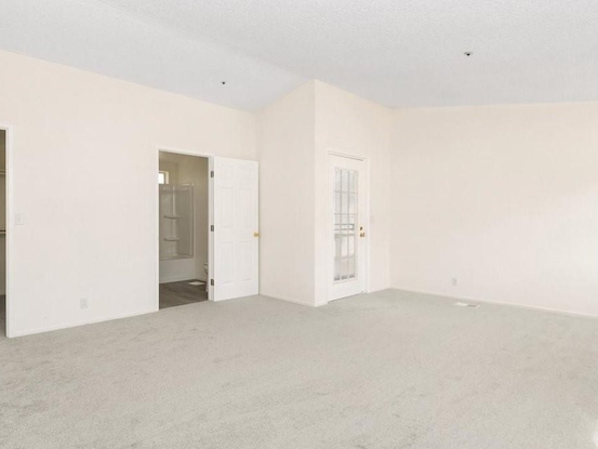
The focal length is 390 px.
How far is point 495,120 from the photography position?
17.4 feet

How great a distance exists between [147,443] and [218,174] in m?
3.83

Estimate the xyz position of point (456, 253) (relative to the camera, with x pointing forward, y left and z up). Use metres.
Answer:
(5.69, -2.30, -0.43)

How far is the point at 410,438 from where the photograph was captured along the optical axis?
6.86ft

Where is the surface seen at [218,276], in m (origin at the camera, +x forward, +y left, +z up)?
(5.40, 1.11, -0.72)

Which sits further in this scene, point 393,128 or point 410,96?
point 393,128

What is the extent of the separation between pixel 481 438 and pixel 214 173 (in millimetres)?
4335

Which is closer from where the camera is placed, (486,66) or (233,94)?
(486,66)

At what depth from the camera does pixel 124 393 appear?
2613 mm

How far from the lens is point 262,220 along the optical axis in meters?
5.88

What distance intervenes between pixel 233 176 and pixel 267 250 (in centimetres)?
118

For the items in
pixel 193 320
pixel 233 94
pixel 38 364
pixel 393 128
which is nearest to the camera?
pixel 38 364

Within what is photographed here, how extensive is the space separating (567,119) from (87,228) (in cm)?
579

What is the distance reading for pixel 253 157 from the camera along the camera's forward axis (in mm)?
5972

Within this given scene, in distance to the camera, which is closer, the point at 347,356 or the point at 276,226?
the point at 347,356

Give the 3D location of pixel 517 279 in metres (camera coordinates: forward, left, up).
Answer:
(5.19, -2.90, -0.73)

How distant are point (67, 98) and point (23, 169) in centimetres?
88

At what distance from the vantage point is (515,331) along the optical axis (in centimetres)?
405

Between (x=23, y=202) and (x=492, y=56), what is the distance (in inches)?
186

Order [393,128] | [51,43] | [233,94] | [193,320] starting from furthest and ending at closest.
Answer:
1. [393,128]
2. [233,94]
3. [193,320]
4. [51,43]

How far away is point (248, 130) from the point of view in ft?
19.4

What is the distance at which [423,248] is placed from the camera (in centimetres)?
604

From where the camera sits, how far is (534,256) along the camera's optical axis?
5.05 m
